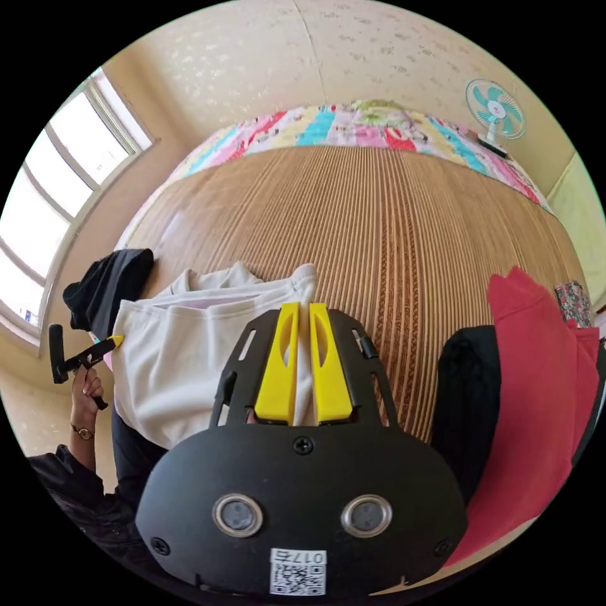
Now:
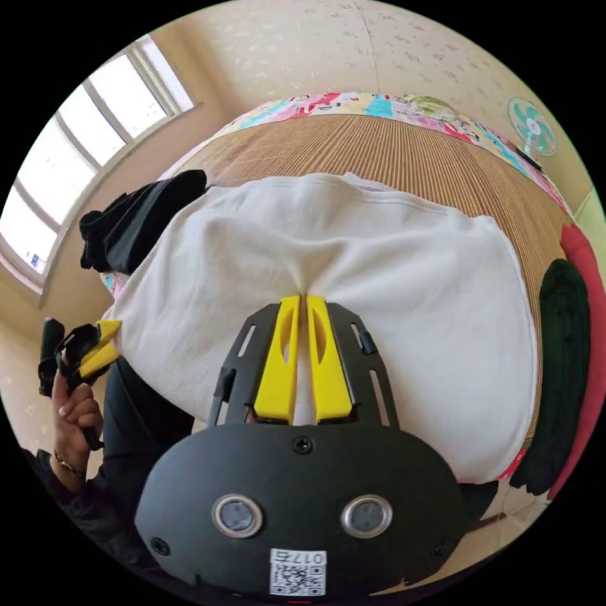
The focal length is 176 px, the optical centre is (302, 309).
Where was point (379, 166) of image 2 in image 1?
[268, 242]
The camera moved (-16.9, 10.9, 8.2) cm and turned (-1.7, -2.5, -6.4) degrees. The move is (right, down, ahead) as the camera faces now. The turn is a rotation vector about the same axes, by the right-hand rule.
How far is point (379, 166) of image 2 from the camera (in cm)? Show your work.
In image 1: (268, 242)
Lens distortion: too large to triangulate
Estimated depth ≈ 22.9 cm
